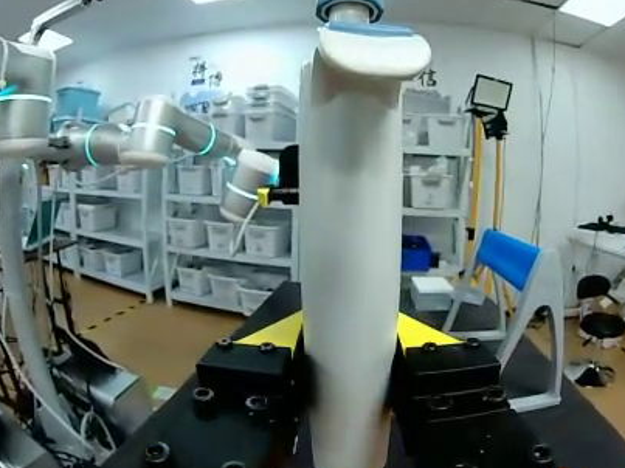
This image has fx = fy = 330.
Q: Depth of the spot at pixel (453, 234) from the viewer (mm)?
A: 2545 millimetres
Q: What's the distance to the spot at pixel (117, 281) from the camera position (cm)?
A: 275.9 centimetres
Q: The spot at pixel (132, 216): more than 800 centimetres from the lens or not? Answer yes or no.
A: No
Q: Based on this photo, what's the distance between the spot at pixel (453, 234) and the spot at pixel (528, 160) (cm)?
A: 96.1 centimetres
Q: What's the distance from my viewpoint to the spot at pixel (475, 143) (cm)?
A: 186.1 centimetres
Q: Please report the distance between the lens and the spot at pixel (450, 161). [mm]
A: 2363 millimetres
